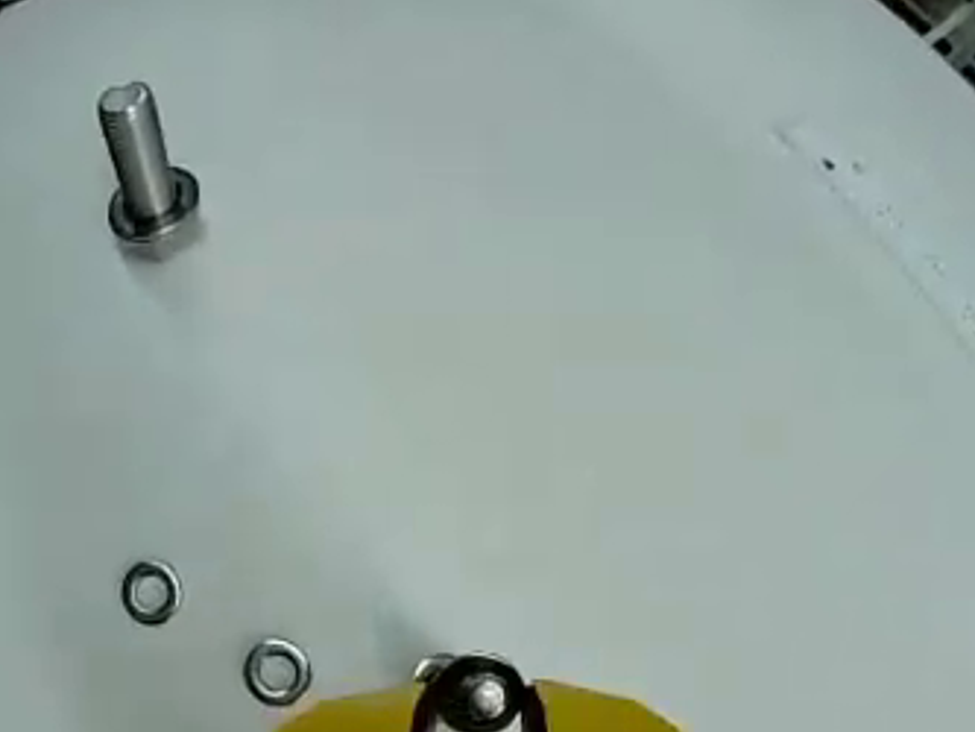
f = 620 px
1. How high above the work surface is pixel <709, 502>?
0.0 centimetres
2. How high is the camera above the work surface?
18.4 centimetres
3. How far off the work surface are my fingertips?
4.8 centimetres
